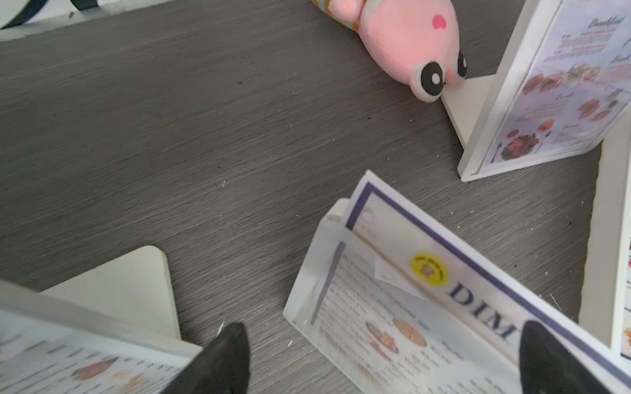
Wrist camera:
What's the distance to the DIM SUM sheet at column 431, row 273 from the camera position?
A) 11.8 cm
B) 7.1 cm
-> A
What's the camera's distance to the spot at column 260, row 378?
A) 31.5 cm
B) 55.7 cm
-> A
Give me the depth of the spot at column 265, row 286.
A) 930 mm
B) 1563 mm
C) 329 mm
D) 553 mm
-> C
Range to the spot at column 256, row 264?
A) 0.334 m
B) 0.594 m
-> A
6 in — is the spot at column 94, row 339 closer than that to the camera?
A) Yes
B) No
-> B
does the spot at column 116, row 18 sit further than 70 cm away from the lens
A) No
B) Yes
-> A
